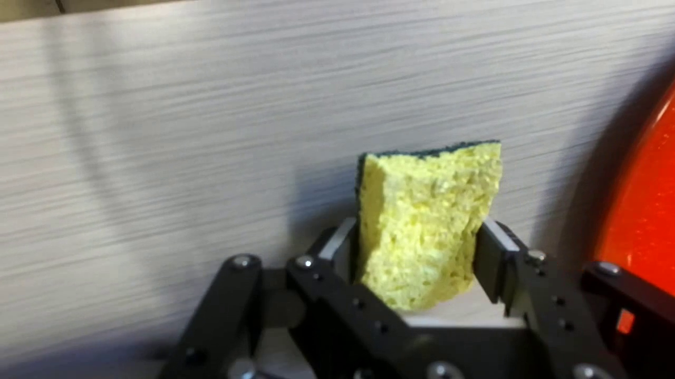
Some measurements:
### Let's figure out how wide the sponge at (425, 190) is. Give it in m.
0.047 m

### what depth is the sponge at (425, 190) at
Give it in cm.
13.2 cm

